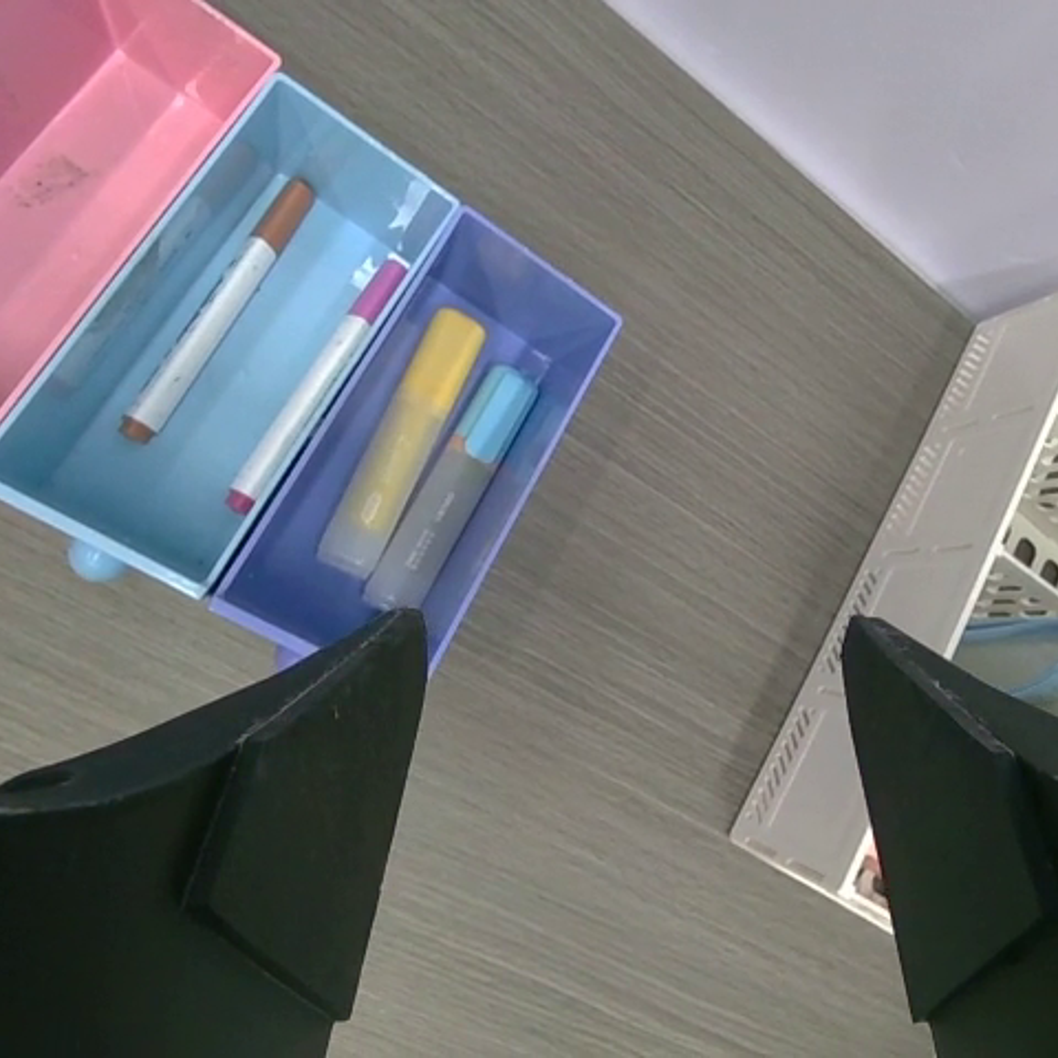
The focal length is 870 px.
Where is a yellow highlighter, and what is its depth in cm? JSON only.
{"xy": [397, 441], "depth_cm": 34.9}
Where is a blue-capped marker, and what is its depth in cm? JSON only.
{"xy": [457, 474], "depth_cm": 36.0}
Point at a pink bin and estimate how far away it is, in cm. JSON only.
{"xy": [49, 155], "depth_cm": 32.5}
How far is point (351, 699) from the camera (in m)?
0.113
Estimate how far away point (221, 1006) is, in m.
0.081
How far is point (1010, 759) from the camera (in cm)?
8.3
